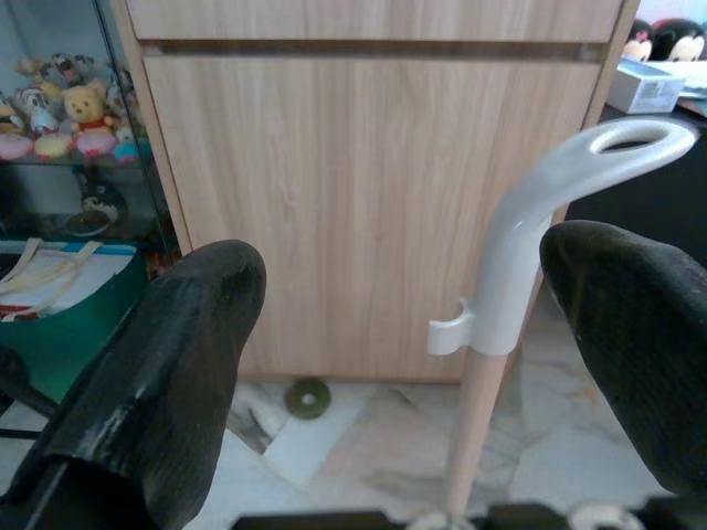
Estimate the real-world distance between point (349, 233) and the handle at (518, 255). (in inches) Leave out the unit. Answer: 20.2
Estimate the distance from the camera to point (688, 437). (in inches) Leave out the unit. Answer: 2.5
What's the depth of the handle at (518, 255) in this frame? (in inches) Leave out the unit. Answer: 7.3
Please tell me the depth of point (336, 67) as seen from the camera. (in inches) Leave out the unit. Answer: 21.6
